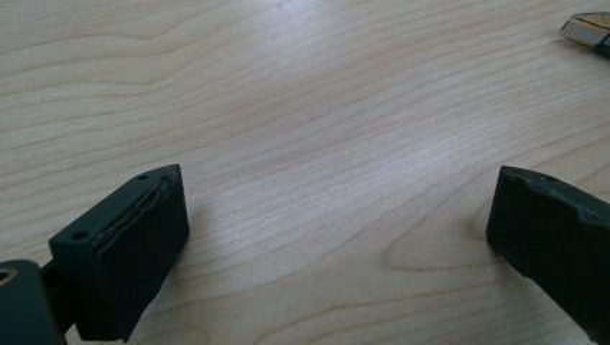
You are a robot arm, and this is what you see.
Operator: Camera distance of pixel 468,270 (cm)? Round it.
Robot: 9 cm.
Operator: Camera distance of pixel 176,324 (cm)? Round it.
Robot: 9 cm.
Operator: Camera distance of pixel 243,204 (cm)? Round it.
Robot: 10 cm.
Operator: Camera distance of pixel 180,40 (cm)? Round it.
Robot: 13 cm.
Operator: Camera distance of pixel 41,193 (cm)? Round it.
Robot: 10 cm.
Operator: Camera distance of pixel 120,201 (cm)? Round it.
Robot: 7 cm.
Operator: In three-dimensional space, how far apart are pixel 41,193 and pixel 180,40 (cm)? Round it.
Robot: 8 cm.
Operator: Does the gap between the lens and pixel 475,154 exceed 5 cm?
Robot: Yes.
